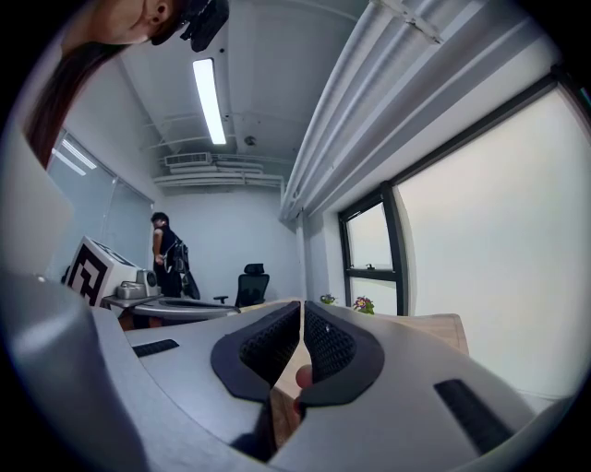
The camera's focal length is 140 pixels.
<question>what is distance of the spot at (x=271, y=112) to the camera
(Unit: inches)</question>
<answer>69.2in</answer>
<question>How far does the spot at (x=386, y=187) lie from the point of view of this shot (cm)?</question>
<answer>117.9cm</answer>
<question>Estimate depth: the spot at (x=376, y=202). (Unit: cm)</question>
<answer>136.4cm</answer>
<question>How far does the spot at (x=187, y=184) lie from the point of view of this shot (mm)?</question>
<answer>2372mm</answer>
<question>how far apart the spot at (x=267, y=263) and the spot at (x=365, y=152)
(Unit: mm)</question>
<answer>2453mm</answer>
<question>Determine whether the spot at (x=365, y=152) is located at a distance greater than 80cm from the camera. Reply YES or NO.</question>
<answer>YES</answer>
